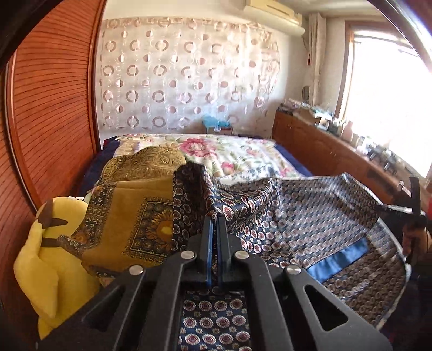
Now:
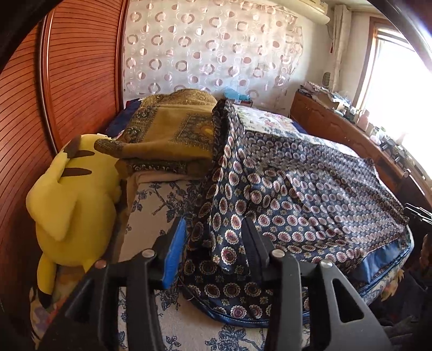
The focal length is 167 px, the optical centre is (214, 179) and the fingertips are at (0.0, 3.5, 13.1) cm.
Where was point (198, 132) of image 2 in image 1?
[153, 237]
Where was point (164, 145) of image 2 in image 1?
[117, 259]
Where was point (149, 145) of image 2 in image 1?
[104, 257]
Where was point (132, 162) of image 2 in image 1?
[94, 269]
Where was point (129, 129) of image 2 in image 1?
[87, 221]
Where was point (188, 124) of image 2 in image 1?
[143, 221]
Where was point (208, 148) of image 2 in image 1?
[163, 260]
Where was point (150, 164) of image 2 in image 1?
[111, 274]
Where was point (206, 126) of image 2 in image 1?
[163, 222]
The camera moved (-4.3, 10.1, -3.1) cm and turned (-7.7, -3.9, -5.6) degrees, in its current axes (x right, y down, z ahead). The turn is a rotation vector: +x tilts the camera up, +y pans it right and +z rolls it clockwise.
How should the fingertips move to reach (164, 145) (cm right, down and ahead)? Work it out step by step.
Match in image 1: (117, 259)
Lens distortion: too large to triangulate
Depth by eye ≈ 19.8 cm
Right of the camera ≈ -6.3 cm
Down from the camera ≈ -4.2 cm
Offset = (right, down, depth) − fingertips = (-6.3, -4.2, 19.8) − (0.0, 3.5, 13.1) = (-6.3, -7.7, 6.7) cm
Would the fingertips close on that exact spot? no
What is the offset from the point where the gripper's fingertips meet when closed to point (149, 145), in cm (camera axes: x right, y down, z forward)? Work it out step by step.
Match in image 1: (104, 257)
Lens distortion: too large to triangulate
Depth by eye ≈ 19.8 cm
Right of the camera ≈ -8.3 cm
Down from the camera ≈ -4.4 cm
Offset = (right, down, depth) − fingertips = (-8.3, -4.4, 19.8) − (0.0, 3.5, 13.1) = (-8.3, -7.9, 6.7) cm
Would the fingertips close on that exact spot? no
